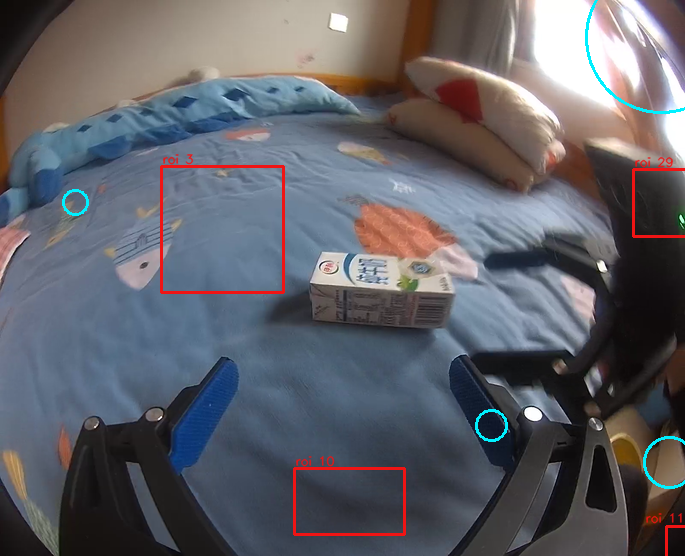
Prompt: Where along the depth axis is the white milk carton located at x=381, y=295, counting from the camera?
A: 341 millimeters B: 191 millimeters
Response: B

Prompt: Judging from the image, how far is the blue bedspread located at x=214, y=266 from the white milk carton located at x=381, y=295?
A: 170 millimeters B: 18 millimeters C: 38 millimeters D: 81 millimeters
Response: A

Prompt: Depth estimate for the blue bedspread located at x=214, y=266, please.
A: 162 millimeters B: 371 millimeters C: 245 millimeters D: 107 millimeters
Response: C

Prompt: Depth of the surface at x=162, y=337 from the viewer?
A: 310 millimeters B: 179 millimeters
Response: B

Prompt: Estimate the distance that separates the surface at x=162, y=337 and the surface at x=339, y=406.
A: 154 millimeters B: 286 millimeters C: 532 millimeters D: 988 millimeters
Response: A

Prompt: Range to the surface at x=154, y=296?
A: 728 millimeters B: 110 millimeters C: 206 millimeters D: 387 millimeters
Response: C

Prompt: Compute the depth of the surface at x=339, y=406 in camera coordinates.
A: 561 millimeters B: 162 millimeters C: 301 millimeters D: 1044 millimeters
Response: B

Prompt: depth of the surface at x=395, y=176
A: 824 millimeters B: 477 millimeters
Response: B

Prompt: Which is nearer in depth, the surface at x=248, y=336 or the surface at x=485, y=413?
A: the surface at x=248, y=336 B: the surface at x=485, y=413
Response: B

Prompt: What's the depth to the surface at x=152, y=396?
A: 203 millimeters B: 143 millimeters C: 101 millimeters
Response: B

